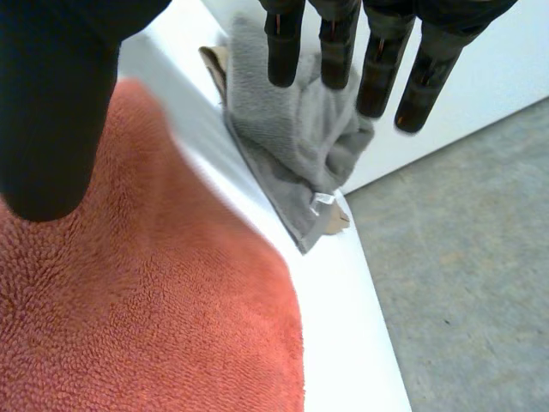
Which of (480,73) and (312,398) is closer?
(312,398)

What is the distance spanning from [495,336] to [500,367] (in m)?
0.045

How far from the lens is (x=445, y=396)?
1.660ft

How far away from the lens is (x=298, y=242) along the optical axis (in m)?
0.391

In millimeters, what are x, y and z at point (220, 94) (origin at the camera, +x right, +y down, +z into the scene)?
(-60, -127, 396)

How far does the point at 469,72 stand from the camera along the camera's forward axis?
0.636 metres

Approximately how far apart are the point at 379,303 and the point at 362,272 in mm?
76

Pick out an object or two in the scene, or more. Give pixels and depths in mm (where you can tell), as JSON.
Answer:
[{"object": "orange towel", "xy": [154, 326]}, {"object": "grey towel", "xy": [292, 129], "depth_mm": 369}]

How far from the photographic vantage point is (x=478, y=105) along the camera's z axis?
682mm

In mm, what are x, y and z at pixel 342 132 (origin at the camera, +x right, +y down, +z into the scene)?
(120, -119, 570)

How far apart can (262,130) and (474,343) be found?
0.469 metres

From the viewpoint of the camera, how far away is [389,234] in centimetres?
71.9

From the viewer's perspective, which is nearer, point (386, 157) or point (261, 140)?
point (261, 140)

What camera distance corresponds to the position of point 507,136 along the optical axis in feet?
2.255

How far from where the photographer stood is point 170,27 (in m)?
0.365

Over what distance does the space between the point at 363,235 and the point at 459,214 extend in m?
0.197

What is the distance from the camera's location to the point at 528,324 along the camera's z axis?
0.497 meters

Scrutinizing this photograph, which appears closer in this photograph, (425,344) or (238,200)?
(238,200)
